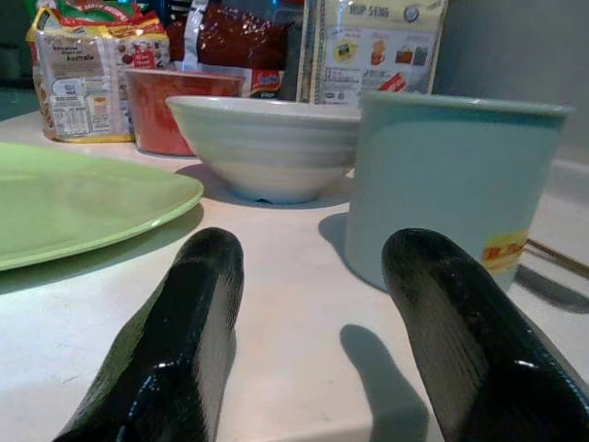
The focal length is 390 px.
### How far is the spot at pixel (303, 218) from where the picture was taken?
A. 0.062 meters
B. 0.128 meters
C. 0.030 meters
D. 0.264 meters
D. 0.264 meters

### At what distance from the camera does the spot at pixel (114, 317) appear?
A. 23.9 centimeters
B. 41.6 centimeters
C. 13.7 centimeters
C. 13.7 centimeters

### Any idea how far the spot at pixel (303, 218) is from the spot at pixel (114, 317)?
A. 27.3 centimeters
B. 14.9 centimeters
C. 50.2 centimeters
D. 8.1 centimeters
B. 14.9 centimeters

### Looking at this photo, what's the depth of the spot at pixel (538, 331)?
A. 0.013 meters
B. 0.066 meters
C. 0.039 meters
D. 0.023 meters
B. 0.066 meters

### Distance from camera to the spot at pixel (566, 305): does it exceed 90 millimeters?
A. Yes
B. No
A. Yes

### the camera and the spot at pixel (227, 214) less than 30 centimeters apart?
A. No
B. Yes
B. Yes

